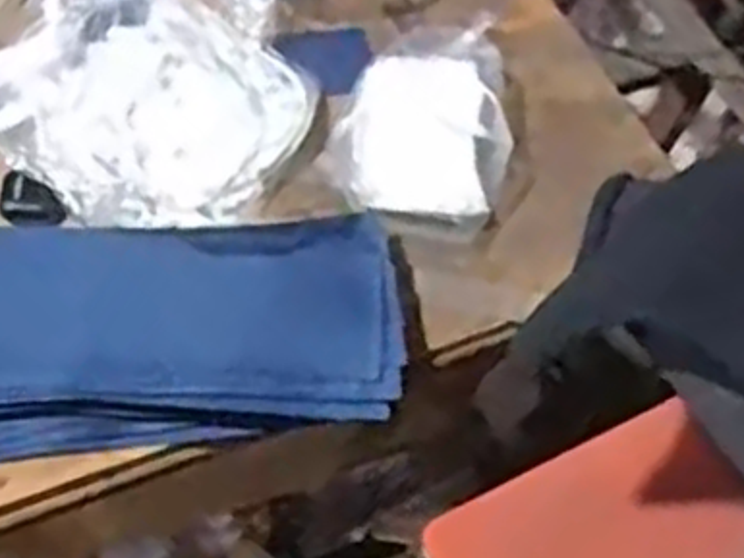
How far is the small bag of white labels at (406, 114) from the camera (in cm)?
91.6
